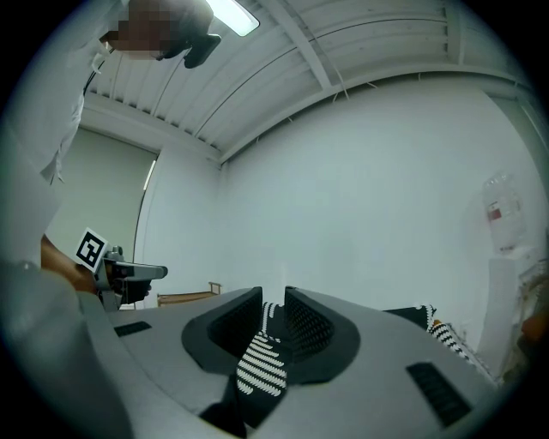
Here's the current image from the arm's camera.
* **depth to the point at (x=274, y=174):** 57 in
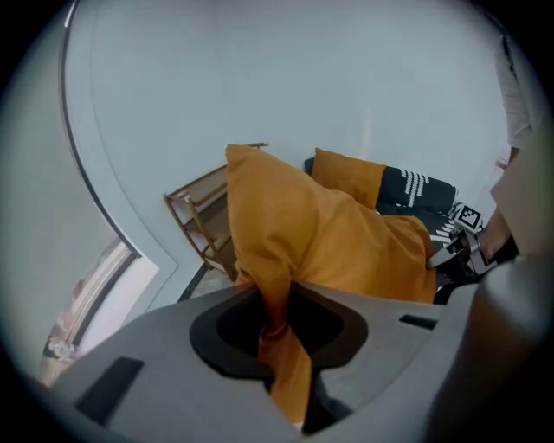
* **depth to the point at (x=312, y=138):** 36 in
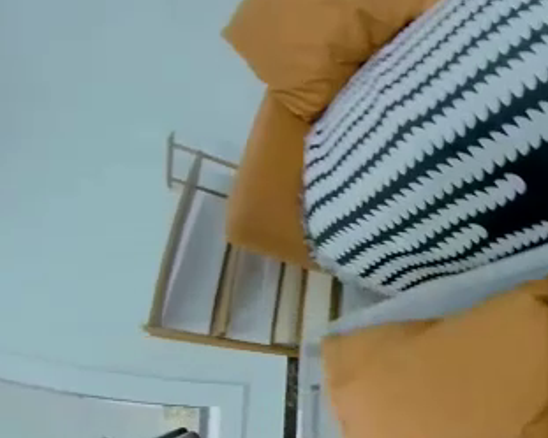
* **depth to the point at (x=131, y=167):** 52 in
